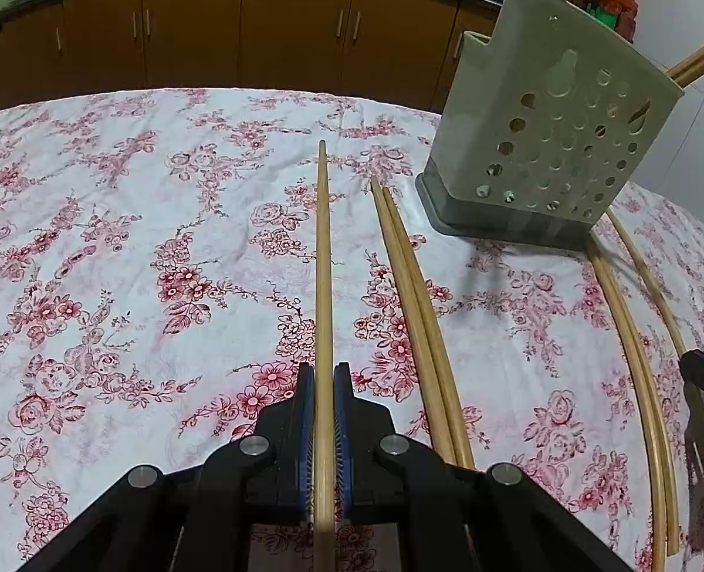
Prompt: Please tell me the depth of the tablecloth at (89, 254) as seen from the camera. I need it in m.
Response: approx. 0.144 meters

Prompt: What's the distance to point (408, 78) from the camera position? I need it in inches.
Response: approx. 48.0 inches

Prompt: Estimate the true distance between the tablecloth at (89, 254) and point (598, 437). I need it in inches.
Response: approx. 10.5 inches

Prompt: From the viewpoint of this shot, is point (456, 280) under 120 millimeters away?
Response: no

